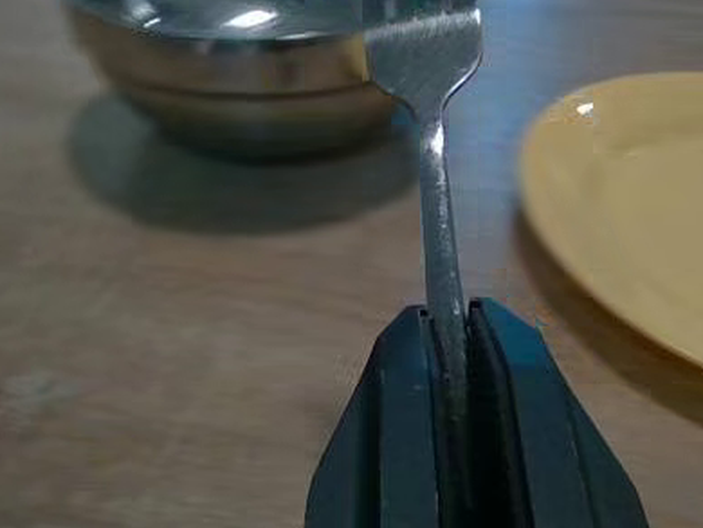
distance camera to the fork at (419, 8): 15.3 centimetres
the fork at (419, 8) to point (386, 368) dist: 9.4 centimetres
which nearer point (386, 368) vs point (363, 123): point (386, 368)
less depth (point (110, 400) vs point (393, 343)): point (393, 343)
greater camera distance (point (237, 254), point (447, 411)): point (237, 254)
